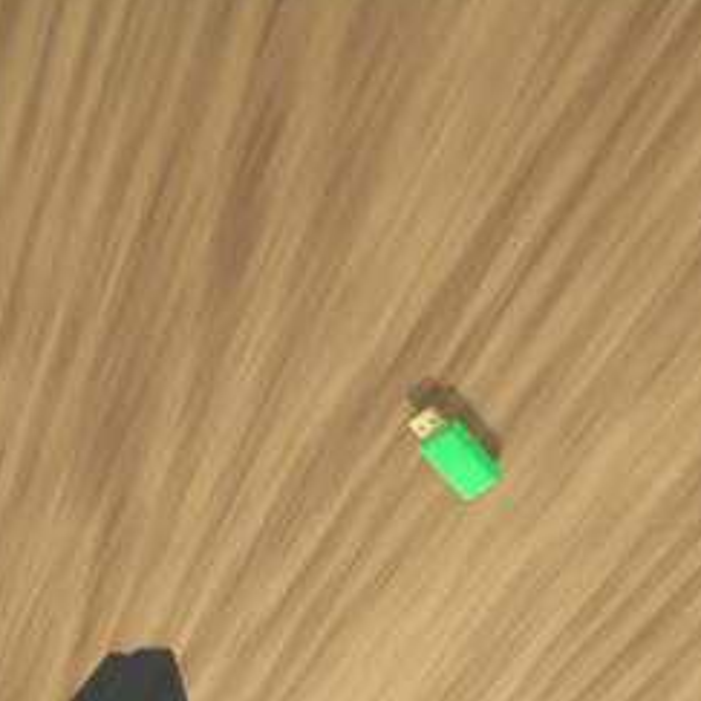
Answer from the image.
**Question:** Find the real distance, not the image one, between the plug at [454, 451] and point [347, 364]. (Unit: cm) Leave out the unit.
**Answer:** 3.3

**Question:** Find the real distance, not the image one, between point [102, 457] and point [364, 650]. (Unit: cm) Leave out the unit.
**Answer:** 9.1

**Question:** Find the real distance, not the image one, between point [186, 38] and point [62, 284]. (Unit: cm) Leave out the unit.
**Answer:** 6.3

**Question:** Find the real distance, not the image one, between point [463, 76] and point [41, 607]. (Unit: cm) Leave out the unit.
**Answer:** 18.8

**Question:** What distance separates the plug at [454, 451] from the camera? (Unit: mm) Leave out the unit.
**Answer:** 192

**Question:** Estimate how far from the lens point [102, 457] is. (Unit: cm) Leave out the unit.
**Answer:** 21.9

